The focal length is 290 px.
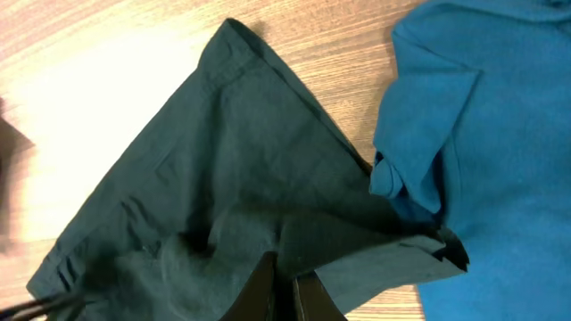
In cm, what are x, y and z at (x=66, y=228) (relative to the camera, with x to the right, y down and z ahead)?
(-32.0, 10.2, 42.3)

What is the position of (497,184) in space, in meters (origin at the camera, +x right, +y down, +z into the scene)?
(0.192, 0.022, 0.257)

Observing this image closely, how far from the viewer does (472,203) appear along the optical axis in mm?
263

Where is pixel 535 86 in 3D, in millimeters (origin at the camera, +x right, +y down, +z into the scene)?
(213, -62, 242)

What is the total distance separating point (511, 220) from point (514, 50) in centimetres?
14.9

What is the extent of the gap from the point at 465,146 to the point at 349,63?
13.5 cm

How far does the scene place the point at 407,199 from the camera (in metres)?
0.275

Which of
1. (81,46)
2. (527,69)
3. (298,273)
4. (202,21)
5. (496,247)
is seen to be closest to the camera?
(298,273)

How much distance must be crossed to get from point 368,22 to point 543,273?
28.4 centimetres

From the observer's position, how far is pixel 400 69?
0.889ft

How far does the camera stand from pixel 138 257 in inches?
15.20

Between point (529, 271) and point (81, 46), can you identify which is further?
point (81, 46)

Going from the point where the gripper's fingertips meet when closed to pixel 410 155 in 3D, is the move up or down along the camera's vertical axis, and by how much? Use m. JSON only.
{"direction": "up", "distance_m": 0.038}

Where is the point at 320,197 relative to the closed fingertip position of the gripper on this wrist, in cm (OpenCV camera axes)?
(4.0, 0.6, 21.4)

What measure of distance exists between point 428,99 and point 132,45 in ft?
1.158

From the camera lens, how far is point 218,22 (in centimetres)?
33.2

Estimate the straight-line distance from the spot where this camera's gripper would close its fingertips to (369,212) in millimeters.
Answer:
217

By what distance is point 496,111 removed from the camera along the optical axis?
0.250 meters

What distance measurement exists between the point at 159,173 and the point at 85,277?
200 mm

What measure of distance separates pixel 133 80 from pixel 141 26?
68mm

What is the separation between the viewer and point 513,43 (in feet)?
0.790

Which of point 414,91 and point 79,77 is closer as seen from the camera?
point 414,91

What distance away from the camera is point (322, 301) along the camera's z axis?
0.060 metres

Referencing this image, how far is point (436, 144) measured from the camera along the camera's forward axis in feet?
0.824

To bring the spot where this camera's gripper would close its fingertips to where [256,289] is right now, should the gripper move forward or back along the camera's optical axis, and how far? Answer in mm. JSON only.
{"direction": "back", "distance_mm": 29}

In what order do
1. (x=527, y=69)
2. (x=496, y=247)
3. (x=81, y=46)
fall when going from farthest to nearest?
1. (x=81, y=46)
2. (x=496, y=247)
3. (x=527, y=69)

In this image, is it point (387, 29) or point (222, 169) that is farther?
point (222, 169)
